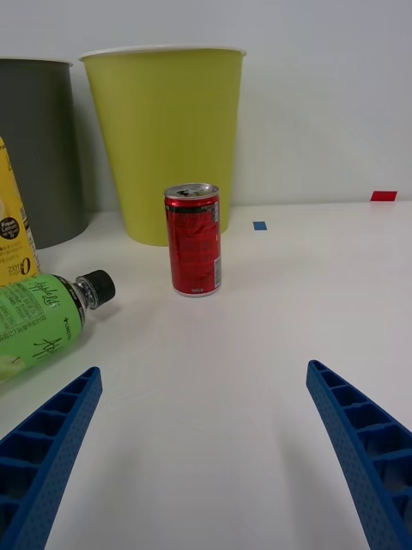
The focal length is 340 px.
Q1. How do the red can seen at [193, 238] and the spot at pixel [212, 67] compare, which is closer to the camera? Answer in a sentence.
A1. Comparing how far the red can seen at [193, 238] and the spot at pixel [212, 67] are from the camera, the nearer is the red can seen at [193, 238].

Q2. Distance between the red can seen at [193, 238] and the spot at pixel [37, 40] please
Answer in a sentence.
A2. The spot at pixel [37, 40] lies at a distance from the red can seen at [193, 238] of about 42.0 cm.

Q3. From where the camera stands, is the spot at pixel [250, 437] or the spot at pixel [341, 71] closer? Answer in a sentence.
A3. The spot at pixel [250, 437] and the spot at pixel [341, 71] differ in depth, and the closer of them is the spot at pixel [250, 437].

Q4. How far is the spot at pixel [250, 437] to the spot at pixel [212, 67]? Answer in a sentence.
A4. The spot at pixel [250, 437] and the spot at pixel [212, 67] sit about 36.2 cm from each other.

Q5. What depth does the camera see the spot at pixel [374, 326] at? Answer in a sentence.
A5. From where the picture was taken, the spot at pixel [374, 326] is about 29.5 cm away.

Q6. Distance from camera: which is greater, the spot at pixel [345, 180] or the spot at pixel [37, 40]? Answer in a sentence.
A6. Of the two, the spot at pixel [345, 180] and the spot at pixel [37, 40], the farther is the spot at pixel [345, 180].

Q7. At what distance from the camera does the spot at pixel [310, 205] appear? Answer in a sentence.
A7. From where the picture was taken, the spot at pixel [310, 205] is about 59.9 cm away.

